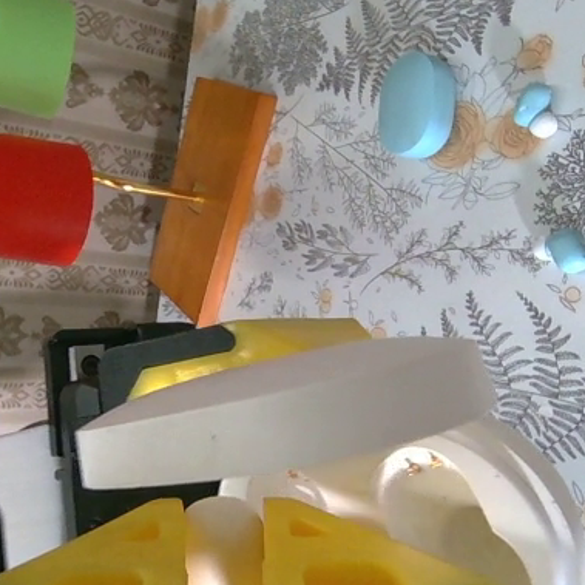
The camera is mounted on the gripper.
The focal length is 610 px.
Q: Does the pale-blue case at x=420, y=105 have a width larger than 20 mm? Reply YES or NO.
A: YES.
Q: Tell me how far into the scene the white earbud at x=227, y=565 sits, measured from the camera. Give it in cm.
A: The camera is 8.6 cm from the white earbud at x=227, y=565.
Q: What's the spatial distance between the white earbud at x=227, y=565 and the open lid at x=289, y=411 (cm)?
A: Around 2.4 cm.
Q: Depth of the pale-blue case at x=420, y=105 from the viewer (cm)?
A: The camera is 33.7 cm from the pale-blue case at x=420, y=105.
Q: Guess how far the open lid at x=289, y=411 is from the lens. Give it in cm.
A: 8.9 cm or so.
